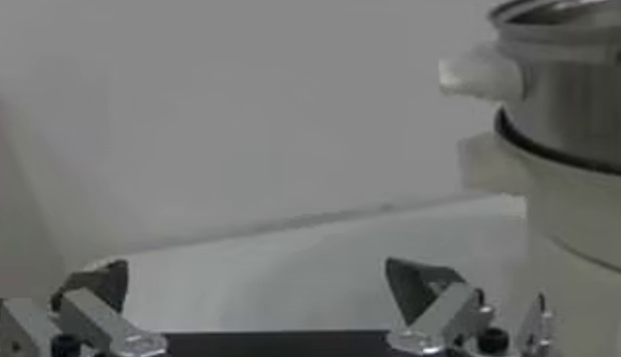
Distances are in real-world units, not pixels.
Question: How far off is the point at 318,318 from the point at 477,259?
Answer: about 15.3 centimeters

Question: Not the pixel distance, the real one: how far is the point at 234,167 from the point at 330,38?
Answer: about 17.4 centimeters

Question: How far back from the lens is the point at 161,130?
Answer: about 69.5 centimeters

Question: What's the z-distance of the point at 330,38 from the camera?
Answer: about 66.6 centimeters

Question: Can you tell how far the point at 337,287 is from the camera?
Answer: about 57.3 centimeters

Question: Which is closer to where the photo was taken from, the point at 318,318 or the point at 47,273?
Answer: the point at 318,318

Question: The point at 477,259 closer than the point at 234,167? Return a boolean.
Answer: true

